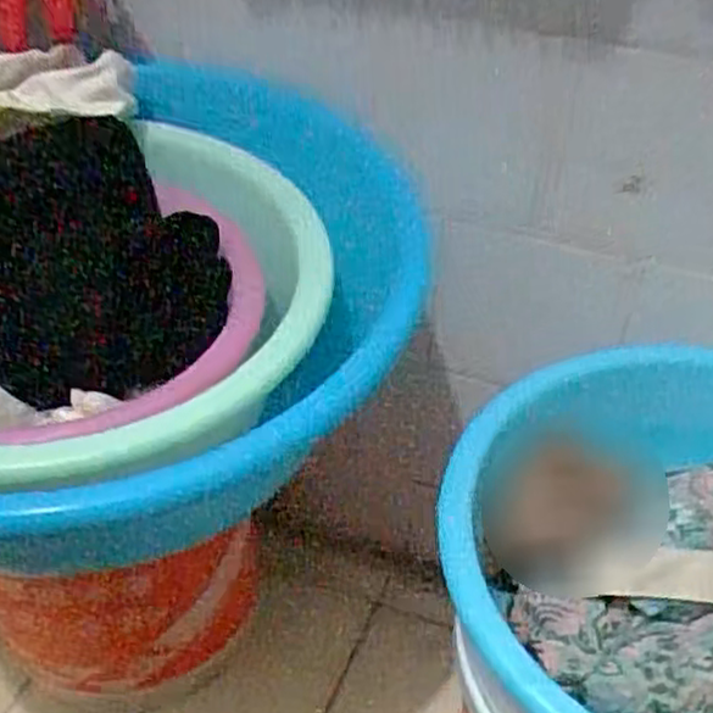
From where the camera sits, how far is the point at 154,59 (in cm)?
67.3

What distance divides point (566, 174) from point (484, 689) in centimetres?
37.7

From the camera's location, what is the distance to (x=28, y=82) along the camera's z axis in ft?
2.152

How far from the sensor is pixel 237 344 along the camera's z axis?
22.36 inches

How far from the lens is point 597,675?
479 mm

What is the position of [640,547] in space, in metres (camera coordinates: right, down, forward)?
(0.169, 0.114, 0.513)

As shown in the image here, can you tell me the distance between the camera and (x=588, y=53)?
593 mm

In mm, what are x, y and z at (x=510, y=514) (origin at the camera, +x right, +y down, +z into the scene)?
(99, 102, 558)

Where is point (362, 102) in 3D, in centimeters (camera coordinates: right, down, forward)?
(0.5, -17.9, 67.6)

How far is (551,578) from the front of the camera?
53.7 centimetres

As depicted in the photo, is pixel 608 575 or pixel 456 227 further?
pixel 456 227

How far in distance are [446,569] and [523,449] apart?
0.123 m

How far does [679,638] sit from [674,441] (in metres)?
0.183

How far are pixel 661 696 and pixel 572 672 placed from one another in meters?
0.051

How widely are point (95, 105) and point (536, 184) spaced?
32.4 centimetres

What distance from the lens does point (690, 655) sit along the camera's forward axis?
0.471 metres

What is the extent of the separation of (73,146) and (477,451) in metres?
0.344

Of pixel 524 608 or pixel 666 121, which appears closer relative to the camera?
pixel 524 608

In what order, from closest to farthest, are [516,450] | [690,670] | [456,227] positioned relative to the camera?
[690,670] → [516,450] → [456,227]

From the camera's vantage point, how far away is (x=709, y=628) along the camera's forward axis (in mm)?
483

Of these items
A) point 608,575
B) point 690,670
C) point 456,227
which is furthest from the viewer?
point 456,227

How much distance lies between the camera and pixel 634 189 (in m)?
0.663
